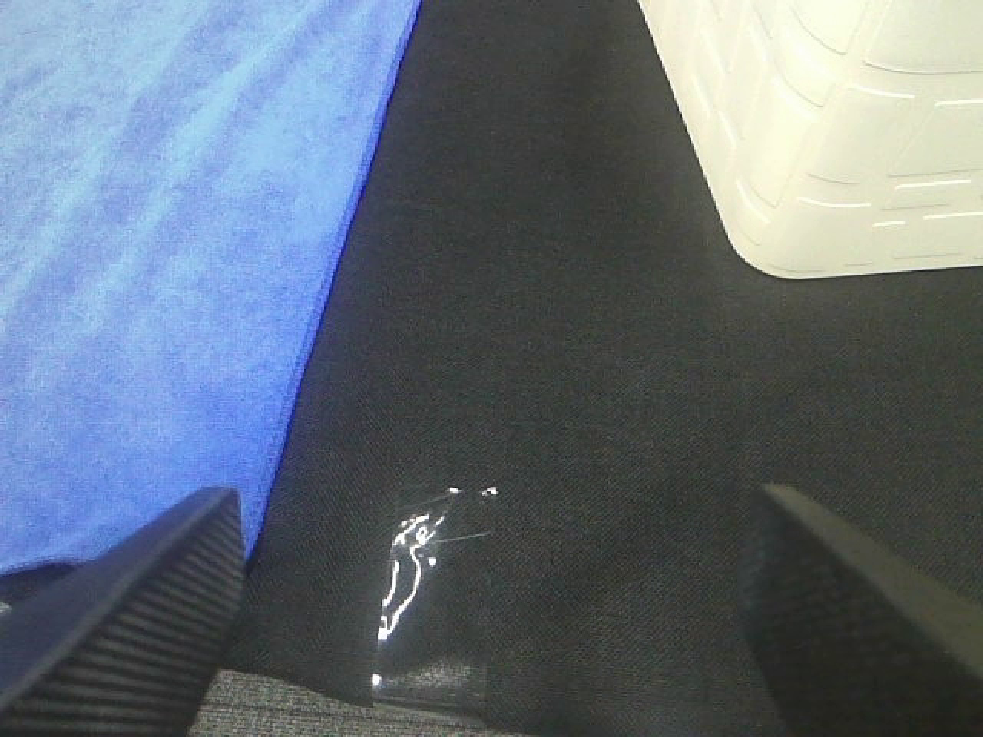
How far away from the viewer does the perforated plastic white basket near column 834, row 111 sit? 33.3 centimetres
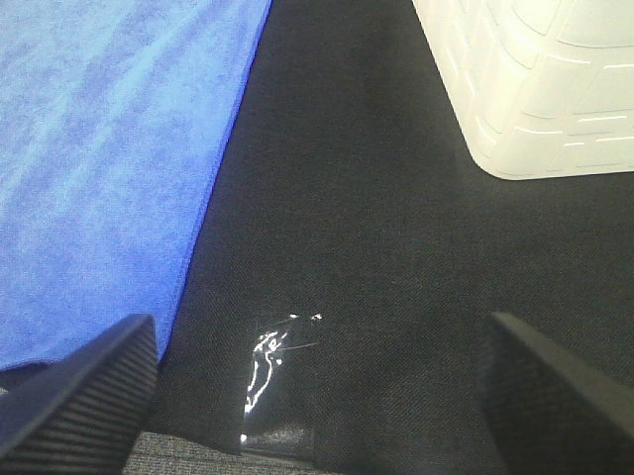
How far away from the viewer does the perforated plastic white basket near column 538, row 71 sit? 33.4 centimetres
